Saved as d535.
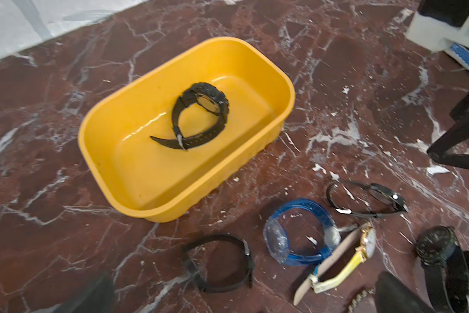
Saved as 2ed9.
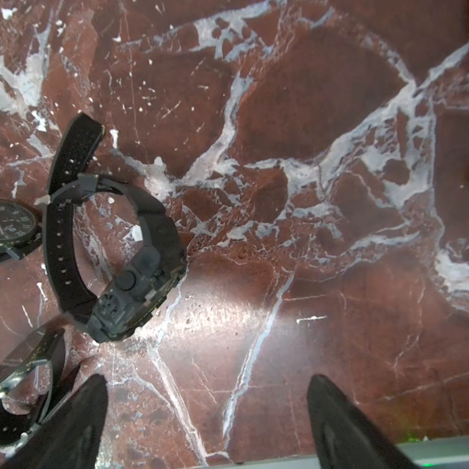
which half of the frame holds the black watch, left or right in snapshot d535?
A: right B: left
A: right
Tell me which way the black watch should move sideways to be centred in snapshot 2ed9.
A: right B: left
A: right
